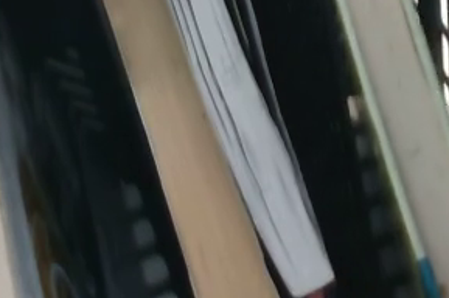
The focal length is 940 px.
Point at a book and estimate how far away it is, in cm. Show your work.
Position in the image: (409, 123)
Opposite edges: (364, 108), (436, 85)
Apparent size = √((436 − 364)² + (108 − 85)²) = 76 px
Actual size ≈ 2.5 cm
Distance = focal length × actual size ÷ apparent size = 940 × 2.5 ÷ 76 = 30.9 cm
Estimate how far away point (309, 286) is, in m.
0.275
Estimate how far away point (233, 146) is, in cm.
29.4
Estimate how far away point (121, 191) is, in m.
0.528
